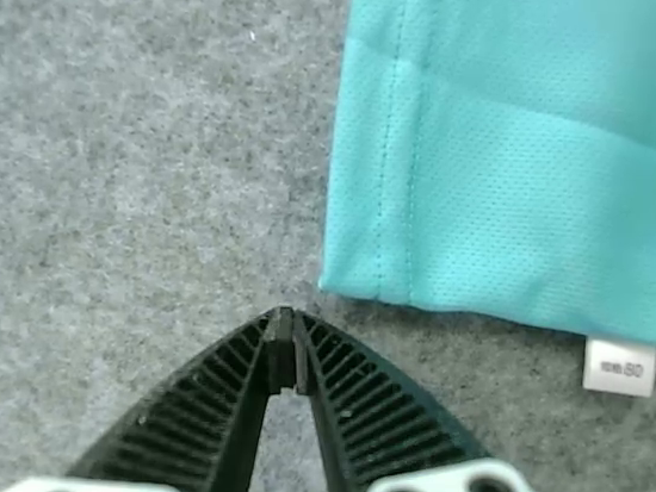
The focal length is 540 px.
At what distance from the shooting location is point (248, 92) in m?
0.13

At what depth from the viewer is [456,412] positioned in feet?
0.43

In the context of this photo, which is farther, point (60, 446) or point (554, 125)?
point (60, 446)

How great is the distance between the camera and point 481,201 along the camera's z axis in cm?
11.7

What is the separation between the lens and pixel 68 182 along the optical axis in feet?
0.44

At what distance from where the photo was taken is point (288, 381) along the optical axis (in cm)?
11.4

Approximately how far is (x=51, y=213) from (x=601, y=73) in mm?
132

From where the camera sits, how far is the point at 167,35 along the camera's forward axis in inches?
5.12

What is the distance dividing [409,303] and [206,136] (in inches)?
2.47

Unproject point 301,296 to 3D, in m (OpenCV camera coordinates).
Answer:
(-0.007, 0.012, 0.133)

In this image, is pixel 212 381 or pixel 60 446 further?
pixel 60 446

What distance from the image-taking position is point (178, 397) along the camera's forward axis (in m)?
0.09

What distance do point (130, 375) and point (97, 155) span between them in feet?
0.18

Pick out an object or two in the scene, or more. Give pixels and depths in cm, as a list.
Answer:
- white tag (617, 367): 12.2 cm

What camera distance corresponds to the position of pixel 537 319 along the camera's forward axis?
0.12 m

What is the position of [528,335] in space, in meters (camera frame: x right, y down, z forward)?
(0.047, 0.021, 0.129)
